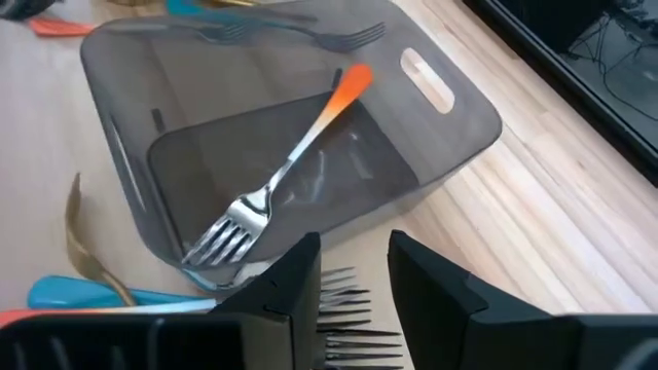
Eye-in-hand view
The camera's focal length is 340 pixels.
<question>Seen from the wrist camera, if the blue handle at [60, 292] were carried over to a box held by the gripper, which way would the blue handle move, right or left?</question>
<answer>Right</answer>
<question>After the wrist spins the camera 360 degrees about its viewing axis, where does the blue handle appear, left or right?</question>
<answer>Left</answer>
